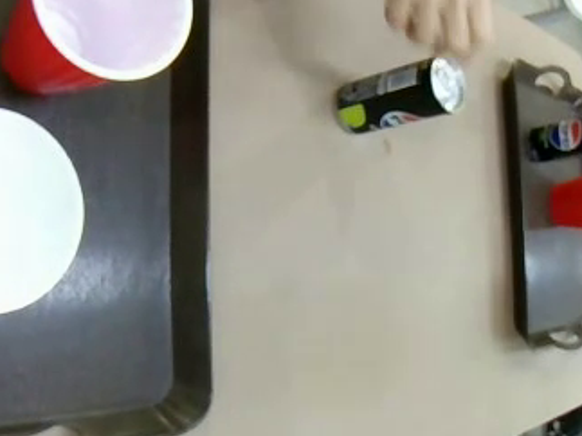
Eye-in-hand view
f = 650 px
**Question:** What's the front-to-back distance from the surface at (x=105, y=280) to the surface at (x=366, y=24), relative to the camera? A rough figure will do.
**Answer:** 261 millimeters.

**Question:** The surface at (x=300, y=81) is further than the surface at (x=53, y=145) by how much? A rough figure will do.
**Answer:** 244 millimeters.

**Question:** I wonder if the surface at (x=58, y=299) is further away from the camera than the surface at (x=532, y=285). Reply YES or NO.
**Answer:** NO.

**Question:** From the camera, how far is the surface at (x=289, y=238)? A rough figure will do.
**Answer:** 580 millimeters.

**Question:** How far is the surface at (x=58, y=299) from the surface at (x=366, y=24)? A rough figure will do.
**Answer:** 469 millimeters.

